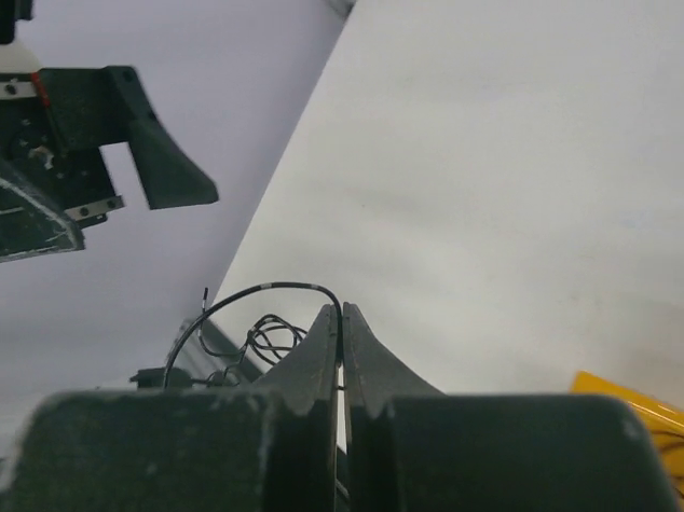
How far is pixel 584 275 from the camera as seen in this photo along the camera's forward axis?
1.109ft

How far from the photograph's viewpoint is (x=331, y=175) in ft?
2.130

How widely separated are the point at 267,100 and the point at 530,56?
0.536 m

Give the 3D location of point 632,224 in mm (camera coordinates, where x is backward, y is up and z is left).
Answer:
(-326, 25, -228)

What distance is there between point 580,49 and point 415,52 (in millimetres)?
250

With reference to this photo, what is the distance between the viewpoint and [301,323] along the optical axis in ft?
1.868

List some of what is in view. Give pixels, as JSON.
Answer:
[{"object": "thin black cable", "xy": [269, 287]}]

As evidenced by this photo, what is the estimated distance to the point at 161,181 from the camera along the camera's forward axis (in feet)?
0.945

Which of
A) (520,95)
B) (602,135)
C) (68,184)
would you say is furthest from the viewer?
(520,95)

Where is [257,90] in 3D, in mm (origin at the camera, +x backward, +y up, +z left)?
(-831, 327, 167)

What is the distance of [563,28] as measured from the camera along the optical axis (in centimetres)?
44.1

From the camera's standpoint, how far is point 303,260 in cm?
61.9

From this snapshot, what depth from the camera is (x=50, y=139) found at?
0.265m

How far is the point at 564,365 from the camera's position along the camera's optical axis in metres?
0.324

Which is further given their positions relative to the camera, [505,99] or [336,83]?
[336,83]

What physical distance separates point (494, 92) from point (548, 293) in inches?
9.86

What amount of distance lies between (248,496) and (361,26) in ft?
2.768

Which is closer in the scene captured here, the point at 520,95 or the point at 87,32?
the point at 520,95
